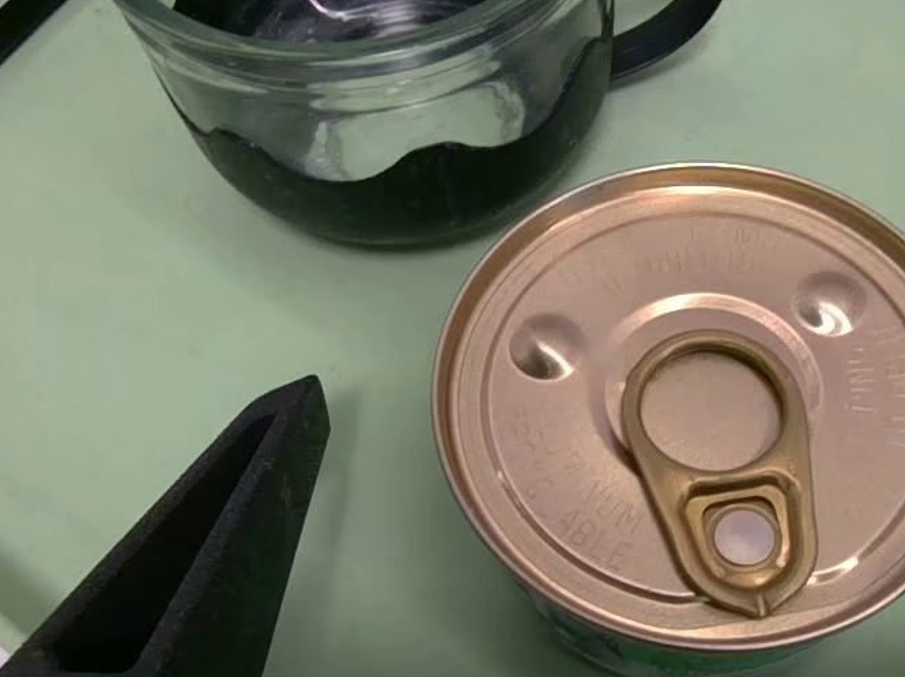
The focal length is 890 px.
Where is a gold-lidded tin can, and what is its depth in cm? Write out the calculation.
Position in the image: (716, 379)
Edges: (549, 203), (876, 610)
Apparent span = √((876 - 549)² + (610 - 203)²) = 522 px
Actual span ≈ 6.5 cm
Depth = focal length · actual span / apparent span = 890 · 6.5 / 522 = 11.1 cm
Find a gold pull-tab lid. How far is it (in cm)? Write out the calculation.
Position in the image: (734, 513)
Edges: (649, 498), (809, 449)
Apparent span = √((809 - 649)² + (498 - 449)²) = 167 px
Actual span ≈ 2.0 cm
Depth = focal length · actual span / apparent span = 890 · 2.0 / 167 = 10.7 cm
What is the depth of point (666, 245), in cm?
11.5
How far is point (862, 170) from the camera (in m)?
0.166
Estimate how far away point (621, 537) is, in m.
0.099
